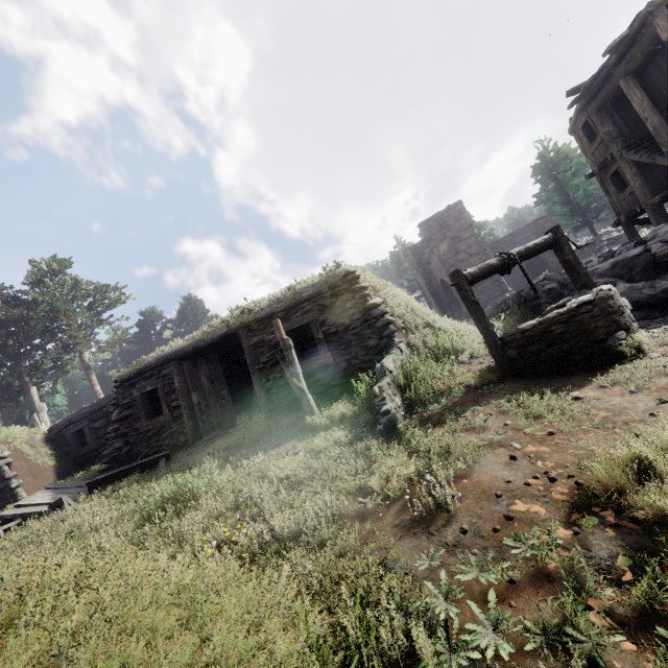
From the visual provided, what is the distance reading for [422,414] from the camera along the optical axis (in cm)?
502

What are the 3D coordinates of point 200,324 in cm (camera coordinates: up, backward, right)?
(141, -4734, -1886)

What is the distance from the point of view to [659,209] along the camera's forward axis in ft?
47.1

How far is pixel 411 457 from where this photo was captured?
153 inches

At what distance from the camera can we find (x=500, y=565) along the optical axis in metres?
2.15

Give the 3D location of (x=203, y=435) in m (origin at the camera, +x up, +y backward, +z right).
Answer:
(-2.84, -9.31, -3.65)

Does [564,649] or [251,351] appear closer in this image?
[564,649]

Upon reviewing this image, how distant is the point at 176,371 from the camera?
9922 mm

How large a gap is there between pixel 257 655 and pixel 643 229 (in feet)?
107

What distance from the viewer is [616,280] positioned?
7309 millimetres

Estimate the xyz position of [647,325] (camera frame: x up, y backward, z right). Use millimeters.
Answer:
(147, -5520, 5183)

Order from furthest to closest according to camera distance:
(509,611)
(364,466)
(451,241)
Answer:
(451,241)
(364,466)
(509,611)

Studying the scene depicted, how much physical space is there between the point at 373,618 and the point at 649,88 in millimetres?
22340

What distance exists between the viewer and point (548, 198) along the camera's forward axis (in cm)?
3234

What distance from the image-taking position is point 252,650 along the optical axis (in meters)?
1.71

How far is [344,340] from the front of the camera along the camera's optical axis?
8062 mm

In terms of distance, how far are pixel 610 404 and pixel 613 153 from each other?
17.7 m

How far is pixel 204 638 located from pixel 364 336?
6.47m

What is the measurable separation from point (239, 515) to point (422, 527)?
2402 mm

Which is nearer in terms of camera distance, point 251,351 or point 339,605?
point 339,605

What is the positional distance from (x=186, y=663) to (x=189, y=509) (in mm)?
3538

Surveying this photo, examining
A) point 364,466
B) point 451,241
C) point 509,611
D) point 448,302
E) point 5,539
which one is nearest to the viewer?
point 509,611

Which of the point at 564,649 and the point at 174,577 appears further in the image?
the point at 174,577
